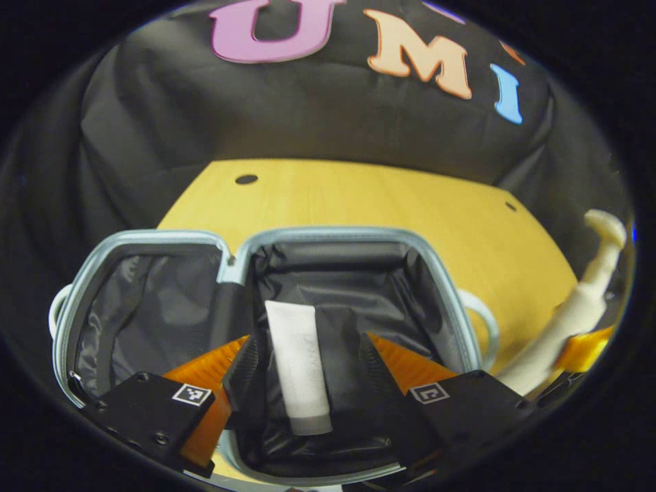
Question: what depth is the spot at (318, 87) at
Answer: 38.9 cm.

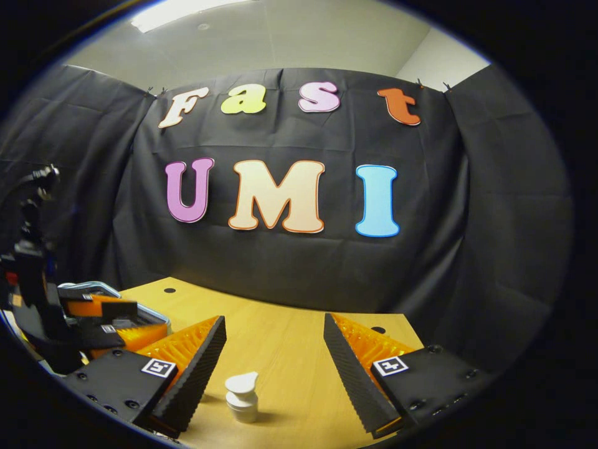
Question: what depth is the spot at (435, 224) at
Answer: 68.1 cm.

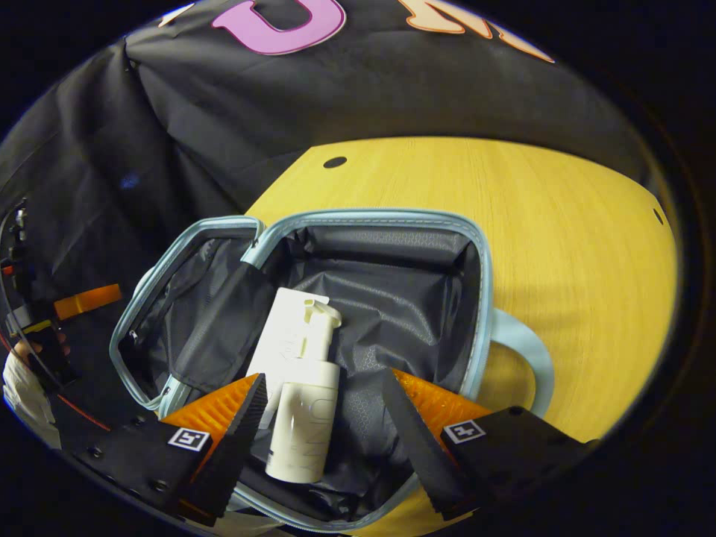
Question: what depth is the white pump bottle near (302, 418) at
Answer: 13.2 cm.

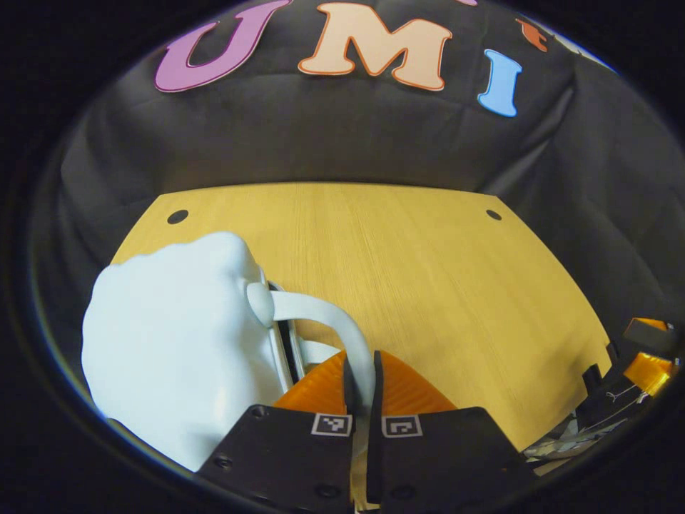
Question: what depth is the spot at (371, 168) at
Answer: 54.7 cm.

